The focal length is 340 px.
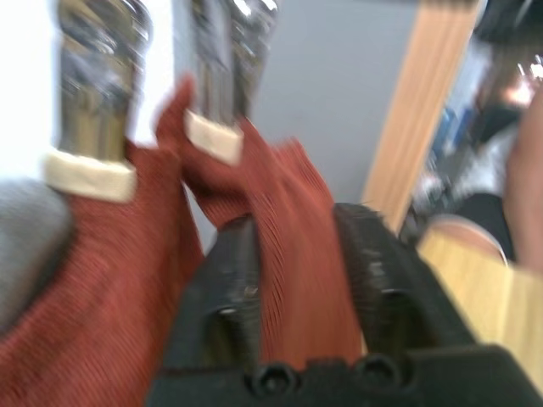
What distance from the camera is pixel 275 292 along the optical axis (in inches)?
3.49

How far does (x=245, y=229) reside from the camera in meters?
0.09

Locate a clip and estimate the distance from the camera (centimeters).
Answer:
[216,127], 9.2 centimeters

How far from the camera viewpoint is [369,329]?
0.236 feet

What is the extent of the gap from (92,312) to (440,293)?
2.86 inches

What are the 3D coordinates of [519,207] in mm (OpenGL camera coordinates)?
(494, -13, -661)

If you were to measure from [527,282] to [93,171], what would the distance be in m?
0.42

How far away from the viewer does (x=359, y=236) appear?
8.2 centimetres

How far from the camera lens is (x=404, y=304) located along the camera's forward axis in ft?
0.22

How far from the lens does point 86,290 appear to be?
0.07 metres

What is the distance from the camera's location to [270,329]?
0.285ft

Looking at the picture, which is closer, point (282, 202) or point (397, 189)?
point (282, 202)

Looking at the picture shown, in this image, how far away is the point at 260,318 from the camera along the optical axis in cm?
7.6

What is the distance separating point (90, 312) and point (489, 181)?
0.85 metres

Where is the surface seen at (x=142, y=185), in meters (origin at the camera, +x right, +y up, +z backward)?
(-0.033, 0.004, -0.083)

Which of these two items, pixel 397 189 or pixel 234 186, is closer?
pixel 234 186
